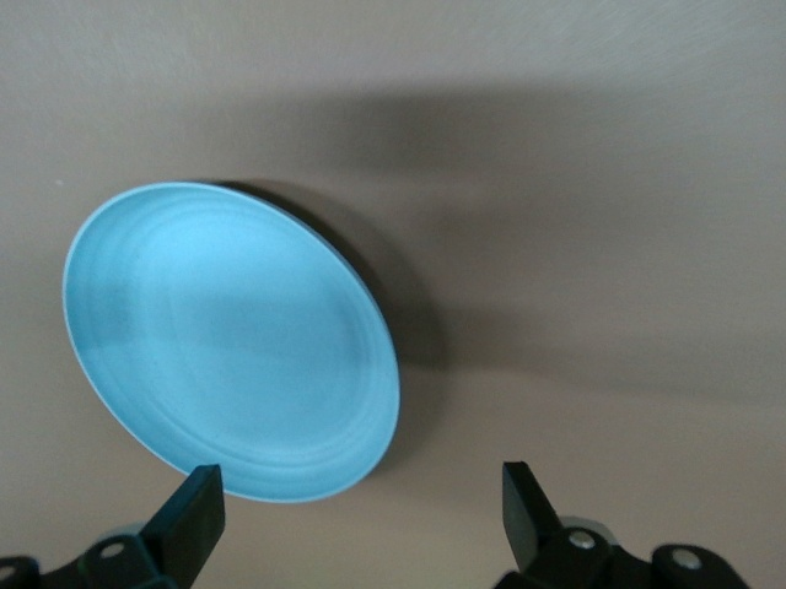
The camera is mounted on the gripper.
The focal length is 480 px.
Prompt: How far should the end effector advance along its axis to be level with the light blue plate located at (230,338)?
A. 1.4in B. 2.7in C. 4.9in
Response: C.

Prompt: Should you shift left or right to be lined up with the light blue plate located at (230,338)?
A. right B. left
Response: B.

